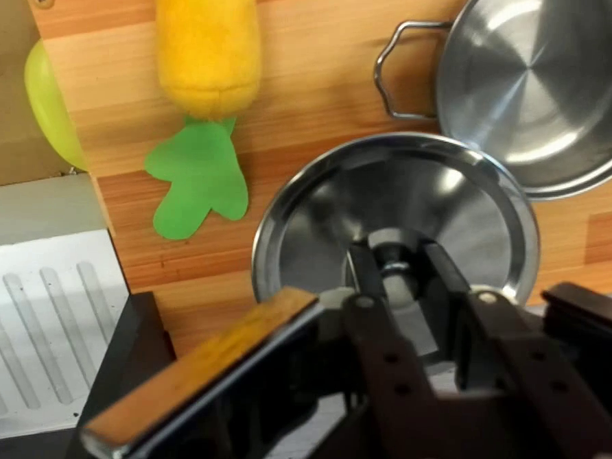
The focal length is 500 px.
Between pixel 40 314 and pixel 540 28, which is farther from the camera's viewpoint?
pixel 40 314

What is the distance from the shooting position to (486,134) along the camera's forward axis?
21.6 centimetres

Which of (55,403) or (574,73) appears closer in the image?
(574,73)

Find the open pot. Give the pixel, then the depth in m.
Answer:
(554,81), 0.209 m

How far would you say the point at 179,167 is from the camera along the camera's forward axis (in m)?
0.22

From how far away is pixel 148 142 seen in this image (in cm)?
22.7

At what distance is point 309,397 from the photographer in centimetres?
12.3

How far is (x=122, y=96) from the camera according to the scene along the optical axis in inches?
8.61

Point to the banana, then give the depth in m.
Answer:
(51,108), 0.294 m

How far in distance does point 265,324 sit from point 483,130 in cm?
14.7

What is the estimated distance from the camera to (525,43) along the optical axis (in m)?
0.20

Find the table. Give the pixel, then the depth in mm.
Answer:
(324,101), 226 mm

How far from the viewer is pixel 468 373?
0.12m

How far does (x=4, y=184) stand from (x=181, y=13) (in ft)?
0.74

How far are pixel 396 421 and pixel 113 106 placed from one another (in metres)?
0.19

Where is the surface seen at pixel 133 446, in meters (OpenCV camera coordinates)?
(-0.027, 0.035, 0.081)

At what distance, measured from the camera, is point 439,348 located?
14.2 centimetres

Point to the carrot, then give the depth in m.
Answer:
(208, 46), 0.177 m

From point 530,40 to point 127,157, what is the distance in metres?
0.18

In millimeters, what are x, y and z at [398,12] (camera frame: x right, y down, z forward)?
(40, -93, 214)

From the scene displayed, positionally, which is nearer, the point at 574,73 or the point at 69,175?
the point at 574,73

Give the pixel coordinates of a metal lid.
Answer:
(400, 178)
